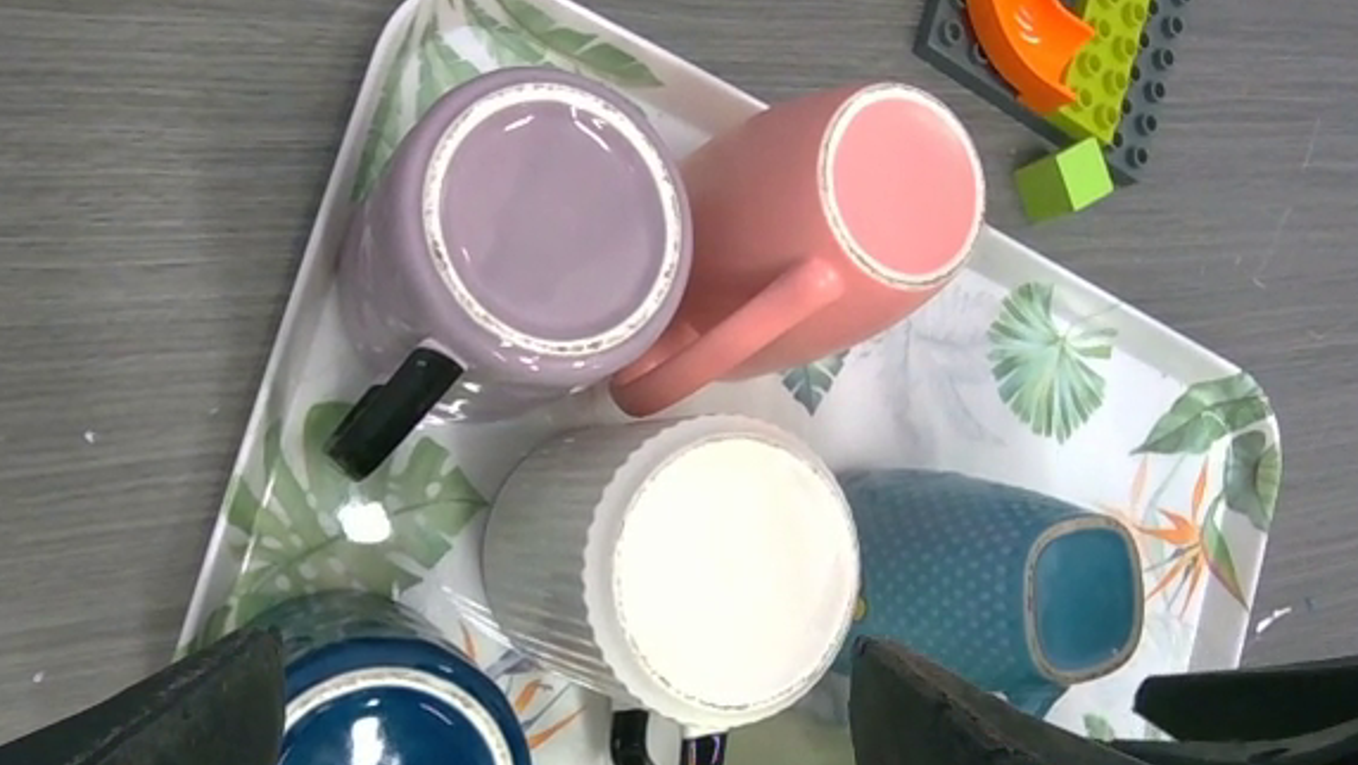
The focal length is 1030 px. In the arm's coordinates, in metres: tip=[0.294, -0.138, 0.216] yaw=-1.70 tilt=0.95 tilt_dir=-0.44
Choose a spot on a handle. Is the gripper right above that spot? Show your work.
Handle: pixel (661, 378)
Where the gripper would land: (356, 597)
Offset right in the picture: about 0.087 m
Offset up in the picture: about 0.065 m
Picture right, in the arm's axes = (cos(yaw), sin(yaw)) = (cos(-1.70), sin(-1.70)) = (-0.129, -0.992)
Picture up, in the arm's axes = (-sin(yaw), cos(yaw)) = (0.992, -0.129)
Move = offset right * picture right + offset up * picture up = 0.087 * (-0.129, -0.992) + 0.065 * (0.992, -0.129) = (0.053, -0.095) m
New position = tip + move = (0.294, -0.138) + (0.053, -0.095) = (0.347, -0.233) m
Length of the move = sqrt(0.053^2 + (-0.095)^2) = 0.109 m
Lined up (within 0.02 m)? 0.109 >= 0.02, so no
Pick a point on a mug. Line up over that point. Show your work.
Mug: pixel (836, 193)
Where the gripper would land: (356, 597)
Offset right in the picture: about 0.113 m
Offset up in the picture: about 0.109 m
Picture right, in the arm's axes = (cos(yaw), sin(yaw)) = (cos(-1.70), sin(-1.70)) = (-0.129, -0.992)
Picture up, in the arm's axes = (-sin(yaw), cos(yaw)) = (0.992, -0.129)
Move = offset right * picture right + offset up * picture up = 0.113 * (-0.129, -0.992) + 0.109 * (0.992, -0.129) = (0.094, -0.126) m
New position = tip + move = (0.294, -0.138) + (0.094, -0.126) = (0.388, -0.264) m
Length of the move = sqrt(0.094^2 + (-0.126)^2) = 0.157 m
Already lined up (within 0.02 m)? 0.157 >= 0.02, so no
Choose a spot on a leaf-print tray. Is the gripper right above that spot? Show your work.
Leaf-print tray: pixel (1031, 388)
Where the gripper would land: (356, 597)
Offset right in the picture: about 0.292 m
Offset up in the picture: about 0.082 m
Picture right, in the arm's axes = (cos(yaw), sin(yaw)) = (cos(-1.70), sin(-1.70)) = (-0.129, -0.992)
Picture up, in the arm's axes = (-sin(yaw), cos(yaw)) = (0.992, -0.129)
Move = offset right * picture right + offset up * picture up = 0.292 * (-0.129, -0.992) + 0.082 * (0.992, -0.129) = (0.044, -0.300) m
New position = tip + move = (0.294, -0.138) + (0.044, -0.300) = (0.338, -0.438) m
Length of the move = sqrt(0.044^2 + (-0.300)^2) = 0.303 m
Lined up (within 0.02 m)? 0.303 >= 0.02, so no
